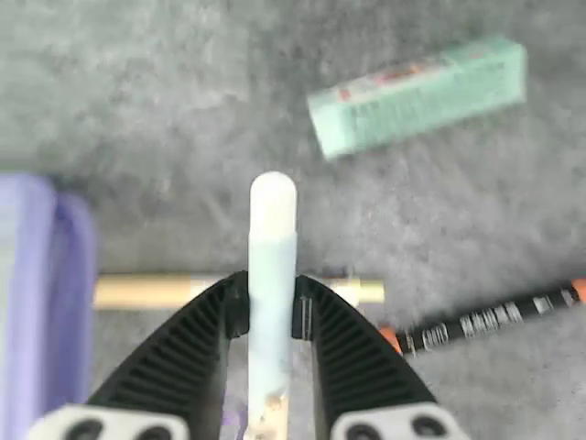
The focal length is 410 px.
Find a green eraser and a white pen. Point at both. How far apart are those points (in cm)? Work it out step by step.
Green eraser: at (417, 95), depth ≈ 12.1 cm
White pen: at (272, 256), depth ≈ 11.2 cm
Offset in the image plane ≈ 6.2 cm
Depth offset = 12.1 - 11.2 = 0.9 cm
Straight-line distance = √(offset in the image plane² + depth offset²) = √(6.2² + 0.9²) = 6.3 cm
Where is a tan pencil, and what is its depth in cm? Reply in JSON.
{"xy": [155, 291], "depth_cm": 16.6}
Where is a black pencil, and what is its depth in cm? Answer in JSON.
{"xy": [477, 323], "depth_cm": 17.8}
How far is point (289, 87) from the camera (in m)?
0.134
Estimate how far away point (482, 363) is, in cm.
20.1
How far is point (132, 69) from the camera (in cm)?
13.0
